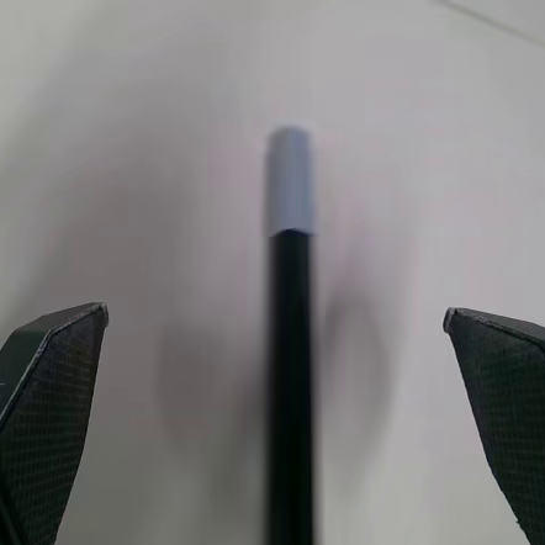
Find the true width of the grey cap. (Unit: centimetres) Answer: Approximately 1.5 centimetres
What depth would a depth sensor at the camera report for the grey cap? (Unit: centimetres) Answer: Approximately 15.1 centimetres
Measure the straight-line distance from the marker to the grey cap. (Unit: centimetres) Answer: Approximately 7.0 centimetres
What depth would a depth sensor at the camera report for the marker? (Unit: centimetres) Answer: Approximately 12.1 centimetres
